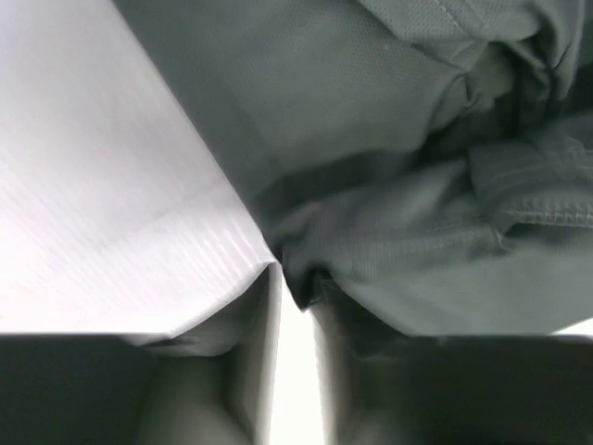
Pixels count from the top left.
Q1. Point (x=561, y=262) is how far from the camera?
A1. 17.3 cm.

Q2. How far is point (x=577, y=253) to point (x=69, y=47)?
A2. 23.2 cm.

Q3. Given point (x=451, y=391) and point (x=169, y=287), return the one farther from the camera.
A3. Point (x=169, y=287).

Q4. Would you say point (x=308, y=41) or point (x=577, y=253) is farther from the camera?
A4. Point (x=577, y=253).

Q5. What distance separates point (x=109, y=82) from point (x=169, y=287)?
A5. 9.5 cm.

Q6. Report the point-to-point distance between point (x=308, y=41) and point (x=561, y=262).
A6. 15.7 cm.

